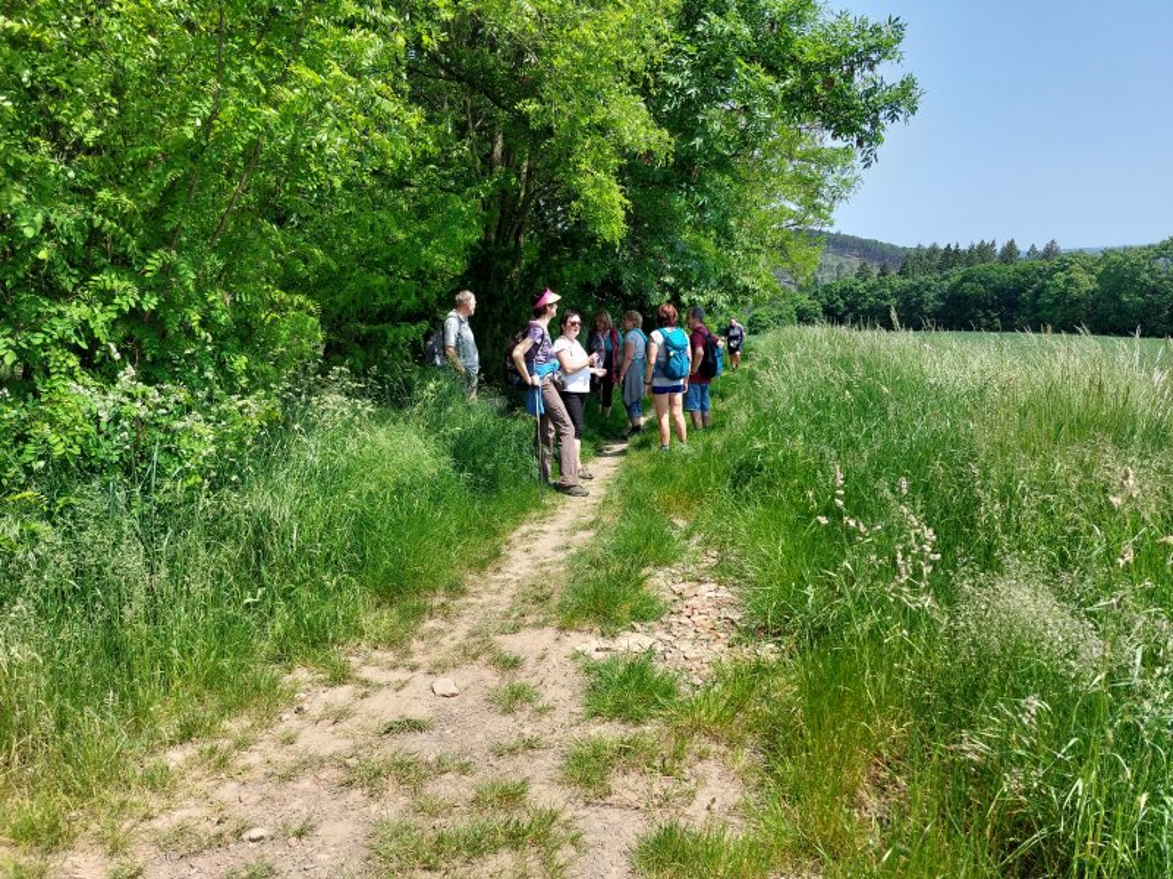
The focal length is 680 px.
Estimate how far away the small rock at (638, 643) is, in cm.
412.3
